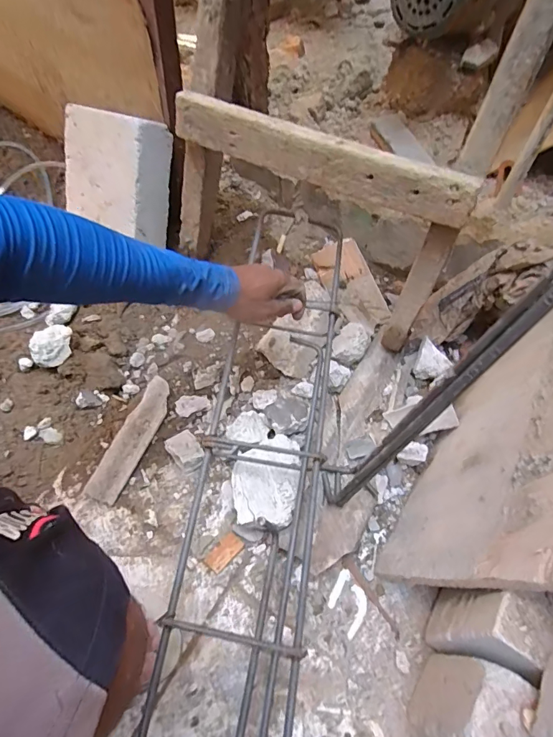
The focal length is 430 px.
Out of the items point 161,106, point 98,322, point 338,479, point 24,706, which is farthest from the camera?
point 98,322

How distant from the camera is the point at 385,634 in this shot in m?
0.529

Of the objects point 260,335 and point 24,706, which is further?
point 260,335

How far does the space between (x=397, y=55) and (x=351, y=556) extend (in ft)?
3.025

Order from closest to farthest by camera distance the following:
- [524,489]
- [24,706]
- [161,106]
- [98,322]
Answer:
1. [24,706]
2. [524,489]
3. [161,106]
4. [98,322]

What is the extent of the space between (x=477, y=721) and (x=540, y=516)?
16.5cm

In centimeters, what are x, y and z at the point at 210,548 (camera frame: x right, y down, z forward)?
(-9.0, 24.5, 57.9)

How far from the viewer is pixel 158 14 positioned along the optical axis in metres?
0.581

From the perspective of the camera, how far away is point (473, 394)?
654mm

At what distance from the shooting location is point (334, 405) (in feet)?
2.288

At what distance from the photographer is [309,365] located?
0.742m

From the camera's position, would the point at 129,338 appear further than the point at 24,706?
Yes

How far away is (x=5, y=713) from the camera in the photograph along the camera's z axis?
15.5 cm

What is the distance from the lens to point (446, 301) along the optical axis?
699 millimetres

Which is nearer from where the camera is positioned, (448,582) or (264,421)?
(448,582)

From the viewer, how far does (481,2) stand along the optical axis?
27.12 inches

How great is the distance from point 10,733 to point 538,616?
374 millimetres

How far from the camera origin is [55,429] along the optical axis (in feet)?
2.220

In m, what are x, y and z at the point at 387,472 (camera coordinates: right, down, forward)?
(0.163, 0.154, 0.628)

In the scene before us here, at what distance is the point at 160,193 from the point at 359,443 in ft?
1.697

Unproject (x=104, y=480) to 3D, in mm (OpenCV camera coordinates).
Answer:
(-252, 164, 622)

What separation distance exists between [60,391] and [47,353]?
0.065 meters

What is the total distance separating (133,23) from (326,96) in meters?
0.429
